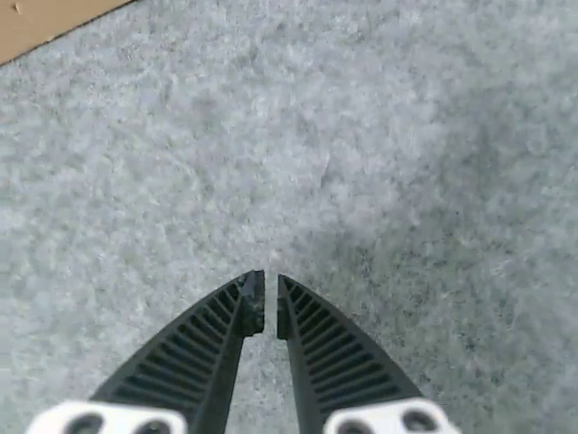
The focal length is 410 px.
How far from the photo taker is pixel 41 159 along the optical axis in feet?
0.618

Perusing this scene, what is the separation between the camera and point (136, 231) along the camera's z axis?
17.3 centimetres

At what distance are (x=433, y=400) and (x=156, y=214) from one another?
13.0 centimetres

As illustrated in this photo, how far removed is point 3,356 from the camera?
0.544 feet

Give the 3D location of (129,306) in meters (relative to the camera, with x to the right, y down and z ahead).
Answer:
(-0.068, 0.036, 0.165)

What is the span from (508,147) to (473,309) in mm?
66

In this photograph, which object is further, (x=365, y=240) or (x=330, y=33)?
(x=330, y=33)

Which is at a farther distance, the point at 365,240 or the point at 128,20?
the point at 128,20

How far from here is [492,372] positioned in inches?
5.64

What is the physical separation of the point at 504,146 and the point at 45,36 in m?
0.221

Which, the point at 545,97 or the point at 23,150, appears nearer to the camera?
the point at 545,97

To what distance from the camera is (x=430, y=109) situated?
172 millimetres

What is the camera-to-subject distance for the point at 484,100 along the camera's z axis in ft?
0.559

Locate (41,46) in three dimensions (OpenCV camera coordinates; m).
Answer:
(-0.131, -0.087, 0.207)

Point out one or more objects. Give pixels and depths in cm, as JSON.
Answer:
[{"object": "box", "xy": [36, 18], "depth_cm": 19.2}]

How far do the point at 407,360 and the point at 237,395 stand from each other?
0.210 ft

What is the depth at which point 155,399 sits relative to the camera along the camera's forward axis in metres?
0.080

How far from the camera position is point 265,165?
0.174 meters
